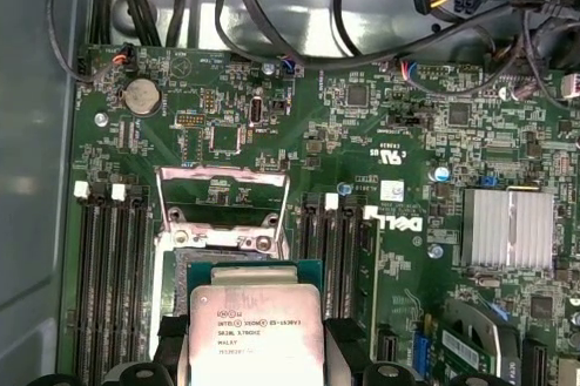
1. How wide does the finned heatsink seen at column 507, row 229 measure? Tell me briefly.
Maybe 0.046 metres.
2. Find the distance between the cpu cover seen at column 223, row 187 and the green board seen at column 405, row 136. Tell me briefly.
Around 0.108 metres, point to point.
3. Depth estimate for the green board seen at column 405, row 136, please. Tell me briefly.
Estimated at 0.264 metres.
